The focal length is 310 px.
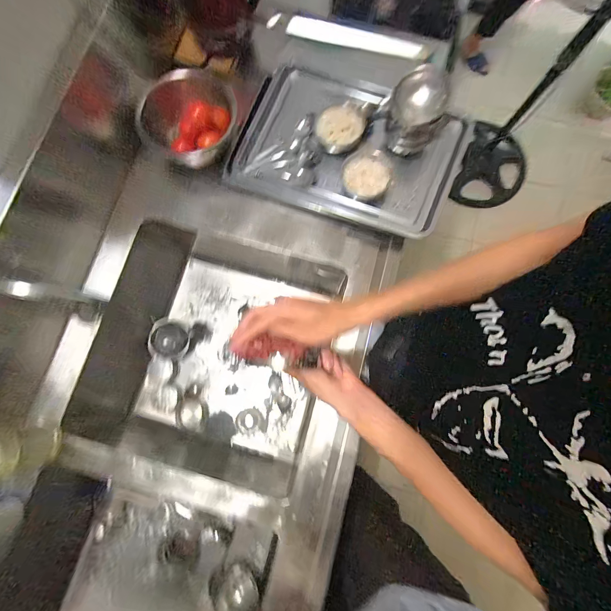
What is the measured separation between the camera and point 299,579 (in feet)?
2.73

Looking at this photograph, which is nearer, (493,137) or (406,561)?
(406,561)

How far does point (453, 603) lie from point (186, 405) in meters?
0.77

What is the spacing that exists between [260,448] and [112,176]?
0.84 m

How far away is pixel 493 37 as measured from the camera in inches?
68.69

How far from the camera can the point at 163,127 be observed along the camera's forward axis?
737mm

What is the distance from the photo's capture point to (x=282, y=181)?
2.364ft

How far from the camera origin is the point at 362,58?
0.85 meters

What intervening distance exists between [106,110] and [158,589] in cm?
123.2

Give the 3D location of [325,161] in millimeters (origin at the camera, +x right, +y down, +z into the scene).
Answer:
(47, -330, 712)

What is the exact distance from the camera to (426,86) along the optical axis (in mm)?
630

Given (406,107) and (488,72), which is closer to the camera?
(406,107)

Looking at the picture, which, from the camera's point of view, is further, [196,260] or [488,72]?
[488,72]

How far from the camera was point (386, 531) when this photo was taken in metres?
0.64

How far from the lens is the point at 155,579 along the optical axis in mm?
867

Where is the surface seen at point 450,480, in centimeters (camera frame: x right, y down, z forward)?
(17.1, 20.6, 36.5)

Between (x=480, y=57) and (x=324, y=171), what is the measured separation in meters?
1.89

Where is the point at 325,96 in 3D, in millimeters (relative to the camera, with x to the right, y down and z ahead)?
(50, -531, 790)

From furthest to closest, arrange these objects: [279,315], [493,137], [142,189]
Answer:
[493,137] → [142,189] → [279,315]

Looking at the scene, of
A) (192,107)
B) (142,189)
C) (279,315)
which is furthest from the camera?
(142,189)

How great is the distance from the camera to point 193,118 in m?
0.72

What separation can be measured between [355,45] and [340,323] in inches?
33.74

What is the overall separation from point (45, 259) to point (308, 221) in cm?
70.6
